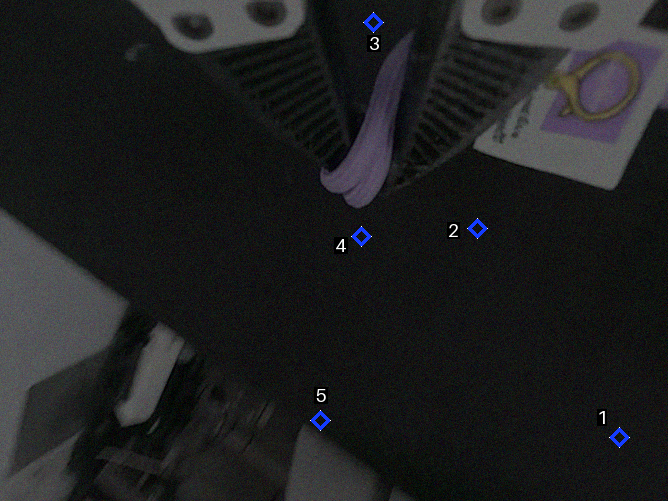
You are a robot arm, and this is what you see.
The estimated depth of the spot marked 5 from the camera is 36.6 centimetres.
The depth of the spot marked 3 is 28.2 centimetres.
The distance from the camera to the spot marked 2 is 28.5 centimetres.
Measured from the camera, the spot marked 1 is 29.4 centimetres away.
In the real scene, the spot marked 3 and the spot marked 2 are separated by 13.7 centimetres, point to point.
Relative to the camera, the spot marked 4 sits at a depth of 30.8 centimetres.
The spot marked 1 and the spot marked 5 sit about 20.2 centimetres from each other.
